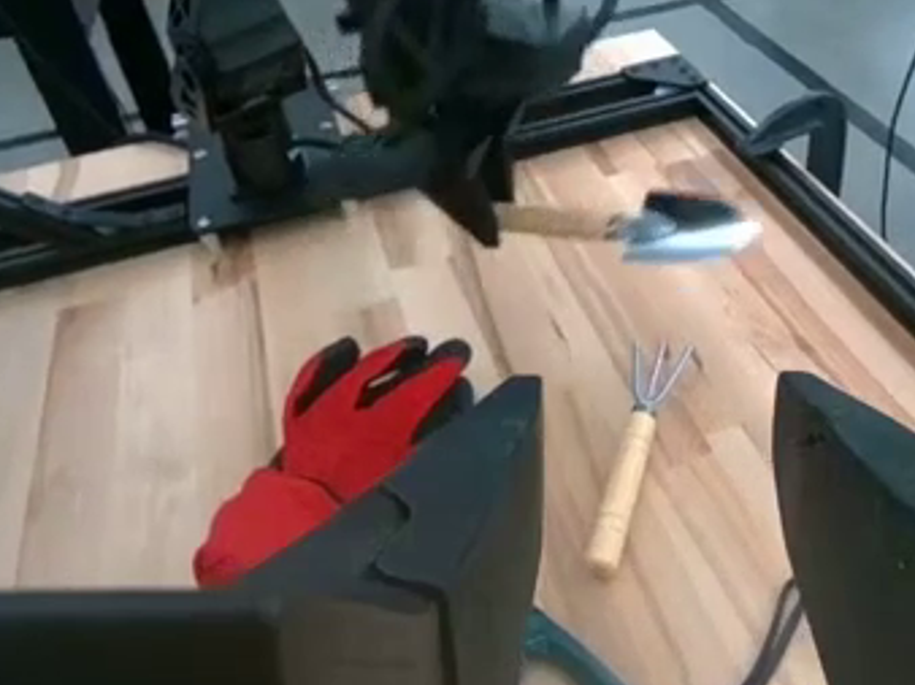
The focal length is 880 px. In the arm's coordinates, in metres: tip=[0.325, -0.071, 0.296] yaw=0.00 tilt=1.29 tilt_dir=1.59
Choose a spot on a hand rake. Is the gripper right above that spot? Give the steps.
Hand rake: at (632, 458)
Where the gripper would land: below the image
Error right in the image ~ -0.004 m
Error up in the image ~ 0.236 m
Image right, in the arm's axes = (cos(yaw), sin(yaw)) = (cos(0.00), sin(0.00)) = (1.000, 0.000)
Image up, in the arm's axes = (-sin(yaw), cos(yaw)) = (0.000, 1.000)
Move = error right * image right + error up * image up = -0.004 * (1.000, 0.000) + 0.236 * (0.000, 1.000) = (-0.004, 0.236) m
Target = tip + move = (0.325, -0.071) + (-0.004, 0.236) = (0.321, 0.165) m
Distance to move = sqrt((-0.004)**2 + 0.236**2) = 0.236 m
Lined up (within 0.02 m)? 0.236 >= 0.02, so no
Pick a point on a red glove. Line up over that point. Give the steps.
Red glove: at (331, 448)
Where the gripper would land: below the image
Error right in the image ~ -0.156 m
Error up in the image ~ 0.224 m
Image right, in the arm's axes = (cos(yaw), sin(yaw)) = (cos(0.00), sin(0.00)) = (1.000, 0.000)
Image up, in the arm's axes = (-sin(yaw), cos(yaw)) = (0.000, 1.000)
Move = error right * image right + error up * image up = -0.156 * (1.000, 0.000) + 0.224 * (0.000, 1.000) = (-0.156, 0.224) m
Target = tip + move = (0.325, -0.071) + (-0.156, 0.224) = (0.169, 0.153) m
Distance to move = sqrt((-0.156)**2 + 0.224**2) = 0.273 m
Lined up before moving (within 0.02 m)? 0.273 >= 0.02, so no
